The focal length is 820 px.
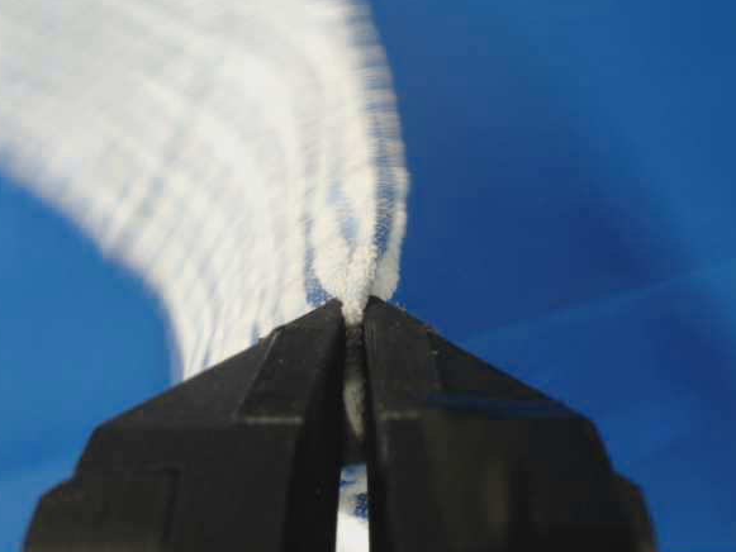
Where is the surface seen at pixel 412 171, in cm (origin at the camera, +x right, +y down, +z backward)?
(1.9, -4.4, -35.0)

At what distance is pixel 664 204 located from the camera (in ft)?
1.062

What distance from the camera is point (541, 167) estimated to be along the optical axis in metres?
0.341

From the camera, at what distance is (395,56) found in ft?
1.254

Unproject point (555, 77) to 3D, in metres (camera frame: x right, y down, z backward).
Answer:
(0.082, -0.087, -0.363)

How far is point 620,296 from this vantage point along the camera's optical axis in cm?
31.0

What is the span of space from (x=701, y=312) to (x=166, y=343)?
20.3cm

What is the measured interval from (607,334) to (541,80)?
0.124m

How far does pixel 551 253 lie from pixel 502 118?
70 mm

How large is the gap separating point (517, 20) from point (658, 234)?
12.7cm

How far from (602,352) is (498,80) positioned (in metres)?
0.135

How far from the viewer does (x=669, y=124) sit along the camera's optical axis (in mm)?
342

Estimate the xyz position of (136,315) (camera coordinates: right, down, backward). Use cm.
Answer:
(-9.4, 1.6, -33.3)

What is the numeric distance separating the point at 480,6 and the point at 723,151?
0.131 m

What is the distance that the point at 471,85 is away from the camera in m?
0.368

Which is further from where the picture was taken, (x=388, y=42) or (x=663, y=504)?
(x=388, y=42)

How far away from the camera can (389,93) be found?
37.2cm

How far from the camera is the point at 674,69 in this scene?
35.4cm

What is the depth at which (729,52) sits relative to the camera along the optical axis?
35.4 centimetres
